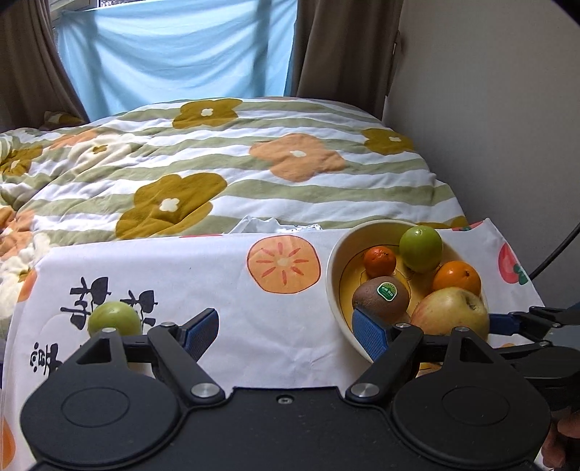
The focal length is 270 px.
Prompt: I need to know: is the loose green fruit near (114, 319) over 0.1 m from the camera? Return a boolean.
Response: true

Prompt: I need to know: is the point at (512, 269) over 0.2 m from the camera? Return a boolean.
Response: true

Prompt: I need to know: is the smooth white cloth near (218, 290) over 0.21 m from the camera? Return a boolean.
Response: true

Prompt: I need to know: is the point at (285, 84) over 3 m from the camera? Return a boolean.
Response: false

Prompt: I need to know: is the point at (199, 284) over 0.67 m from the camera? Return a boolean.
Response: false

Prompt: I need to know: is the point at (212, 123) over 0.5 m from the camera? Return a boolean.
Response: true

